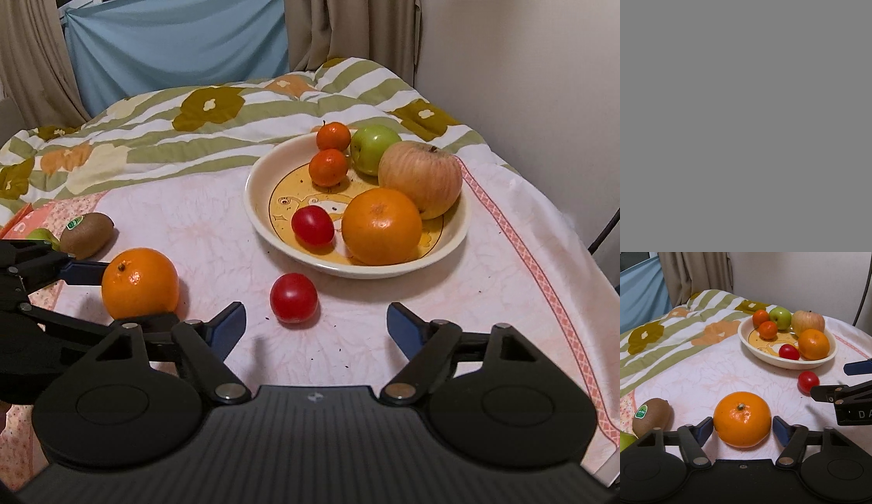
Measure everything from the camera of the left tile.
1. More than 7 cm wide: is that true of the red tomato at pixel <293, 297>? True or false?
false
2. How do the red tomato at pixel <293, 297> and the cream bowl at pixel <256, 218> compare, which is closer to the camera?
red tomato
